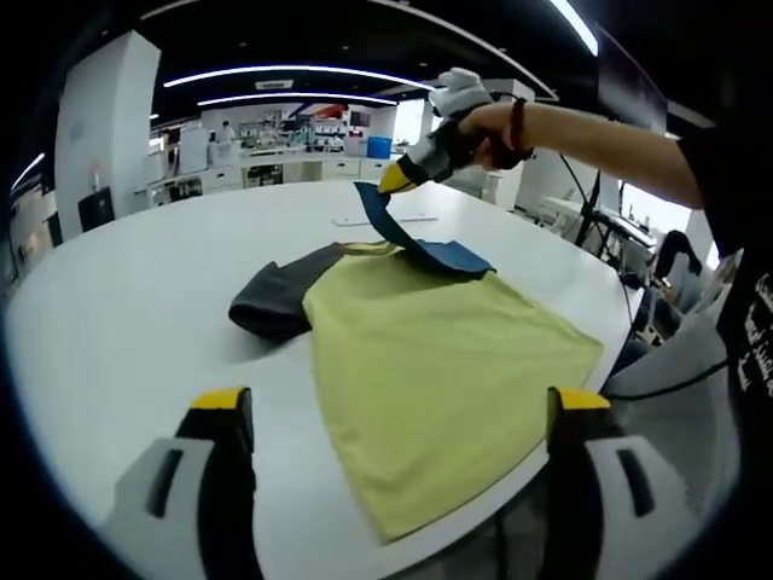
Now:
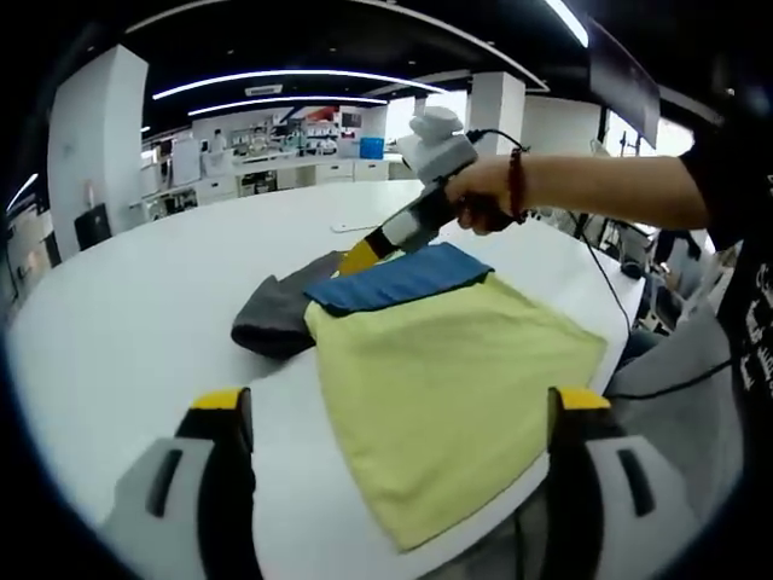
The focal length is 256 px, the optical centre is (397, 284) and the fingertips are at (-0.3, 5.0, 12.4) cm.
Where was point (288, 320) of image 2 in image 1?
[286, 304]
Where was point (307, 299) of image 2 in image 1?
[306, 285]
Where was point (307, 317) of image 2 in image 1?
[305, 302]
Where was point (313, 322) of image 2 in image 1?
[311, 308]
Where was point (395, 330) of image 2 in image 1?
[392, 321]
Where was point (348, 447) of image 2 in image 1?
[337, 432]
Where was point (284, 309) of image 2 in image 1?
[283, 294]
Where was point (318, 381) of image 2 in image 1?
[311, 365]
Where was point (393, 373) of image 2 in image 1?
[387, 362]
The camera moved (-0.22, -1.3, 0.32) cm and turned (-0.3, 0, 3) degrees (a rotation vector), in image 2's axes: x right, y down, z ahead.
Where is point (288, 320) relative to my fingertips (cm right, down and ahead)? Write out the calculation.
Match in image 1: (286, 304)
Lens distortion: too large to triangulate
Depth ~ 27.6 cm
Right of the camera ~ -12.6 cm
Down from the camera ~ 4.2 cm
Offset = (right, down, depth) - fingertips = (-12.6, 4.2, 27.6) - (-0.3, 5.0, 12.4) = (-12.3, -0.8, 15.2) cm
Between the fingers? no
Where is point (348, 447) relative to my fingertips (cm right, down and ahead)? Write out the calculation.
Match in image 1: (337, 432)
Lens distortion: too large to triangulate
Depth ~ 18.2 cm
Right of the camera ~ -4.1 cm
Down from the camera ~ 13.8 cm
Offset = (right, down, depth) - fingertips = (-4.1, 13.8, 18.2) - (-0.3, 5.0, 12.4) = (-3.8, 8.8, 5.8) cm
Between the fingers? no
